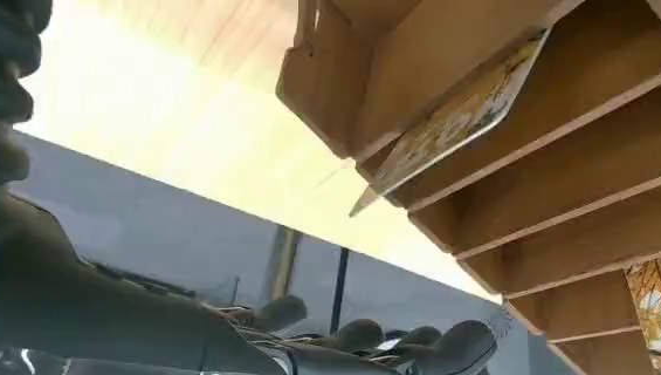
How far off is point (494, 265) from whoever took this picture? No need to be exact. Reply in plain English. 0.18 metres.
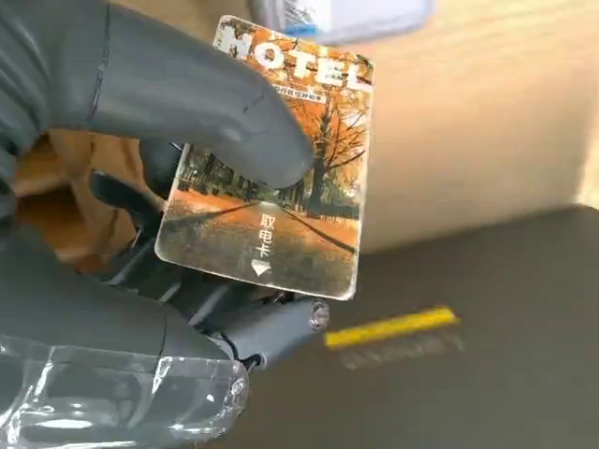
How far off is point (384, 149) from whoever took this picture? No need to be exact. Reply in plain English. 0.28 metres.
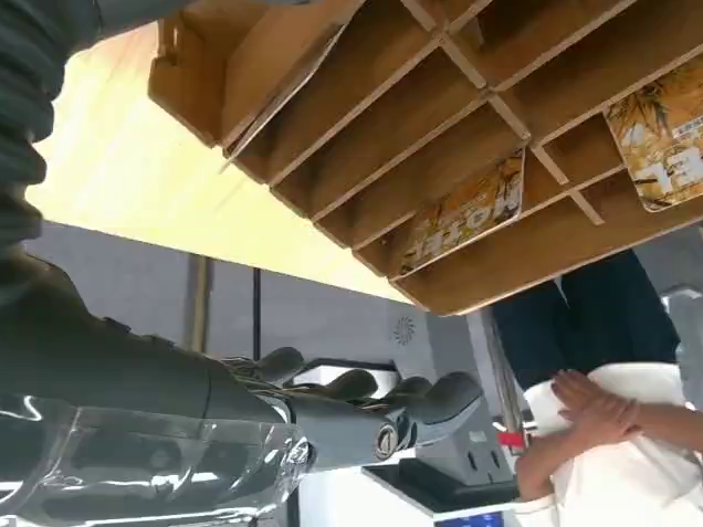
How far off is point (580, 99) from whoever took this picture? No need to be exact. Reply in plain English. 0.16 metres.
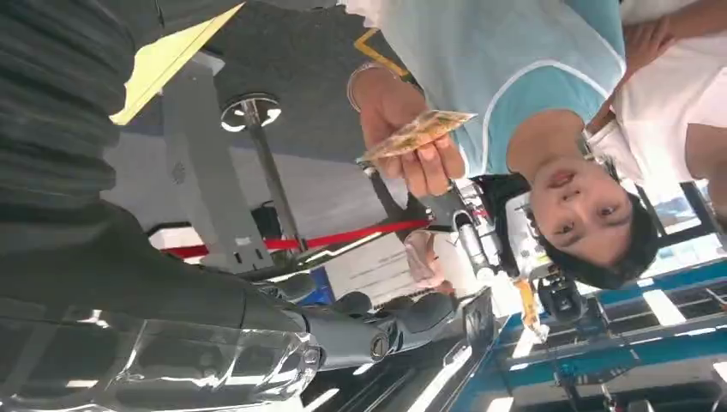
How far off is point (507, 30) from whoever took this picture? No need to be exact. Reply in plain English. 0.69 metres.
